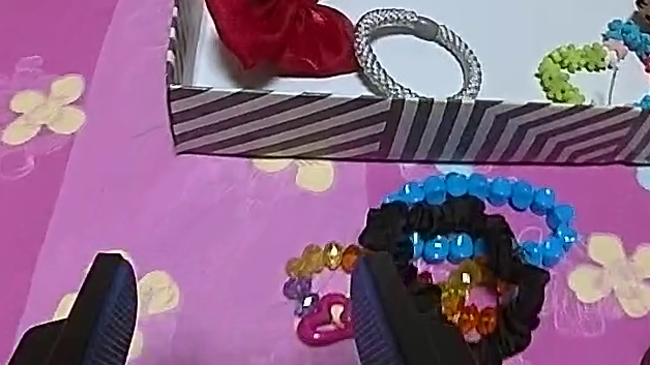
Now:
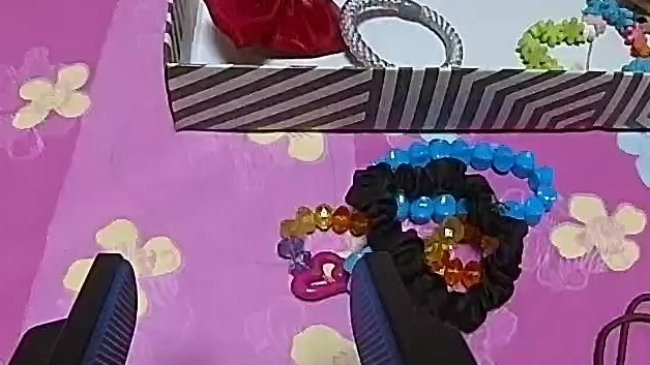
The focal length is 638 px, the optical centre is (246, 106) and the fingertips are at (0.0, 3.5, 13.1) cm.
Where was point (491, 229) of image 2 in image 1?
[510, 275]
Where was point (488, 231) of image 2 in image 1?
[506, 277]
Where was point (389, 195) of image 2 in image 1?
[404, 237]
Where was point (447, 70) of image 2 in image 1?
[469, 102]
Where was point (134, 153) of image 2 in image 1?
[130, 178]
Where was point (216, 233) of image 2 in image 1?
[217, 268]
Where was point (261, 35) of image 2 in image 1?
[269, 53]
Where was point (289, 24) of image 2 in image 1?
[299, 41]
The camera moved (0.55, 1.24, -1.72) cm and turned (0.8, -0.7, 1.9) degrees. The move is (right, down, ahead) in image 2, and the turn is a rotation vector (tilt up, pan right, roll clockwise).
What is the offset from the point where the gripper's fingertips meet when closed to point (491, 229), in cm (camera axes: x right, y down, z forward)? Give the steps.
Match in image 1: (510, 275)
Lens distortion: too large to triangulate
Depth by eye ≈ 20.2 cm
Right of the camera ≈ 8.3 cm
Down from the camera ≈ 4.1 cm
From the fingertips = (right, down, depth) - fingertips = (8.3, 4.1, 20.2) - (0.0, 3.5, 13.1) = (8.3, 0.6, 7.1) cm
Between the fingers? no
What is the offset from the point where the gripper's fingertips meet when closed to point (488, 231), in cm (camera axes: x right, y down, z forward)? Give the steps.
Match in image 1: (506, 277)
Lens distortion: too large to triangulate
Depth by eye ≈ 20.3 cm
Right of the camera ≈ 8.2 cm
Down from the camera ≈ 4.2 cm
From the fingertips = (right, down, depth) - fingertips = (8.2, 4.2, 20.3) - (0.0, 3.5, 13.1) = (8.2, 0.7, 7.2) cm
Between the fingers? no
